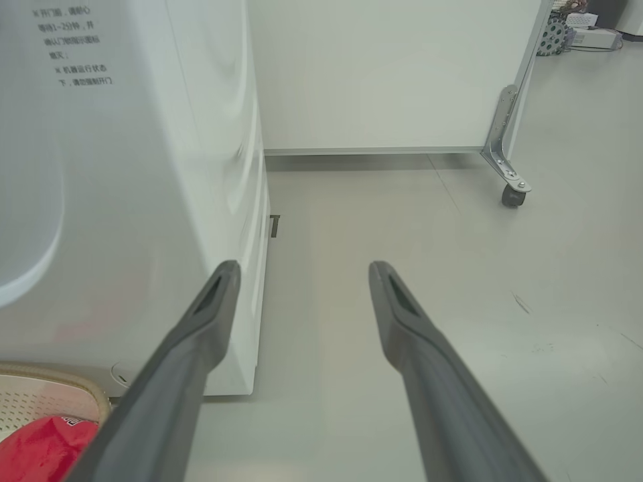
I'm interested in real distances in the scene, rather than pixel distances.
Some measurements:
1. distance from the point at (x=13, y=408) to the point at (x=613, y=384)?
approximately 778 millimetres
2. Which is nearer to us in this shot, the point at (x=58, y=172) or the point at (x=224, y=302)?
the point at (x=224, y=302)
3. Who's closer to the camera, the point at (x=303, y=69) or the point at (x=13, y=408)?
the point at (x=13, y=408)
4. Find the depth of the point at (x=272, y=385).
approximately 455 millimetres
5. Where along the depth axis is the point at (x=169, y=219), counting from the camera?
approximately 216 millimetres
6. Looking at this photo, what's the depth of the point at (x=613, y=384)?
approximately 478 millimetres
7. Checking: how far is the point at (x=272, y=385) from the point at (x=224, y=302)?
approximately 418 millimetres
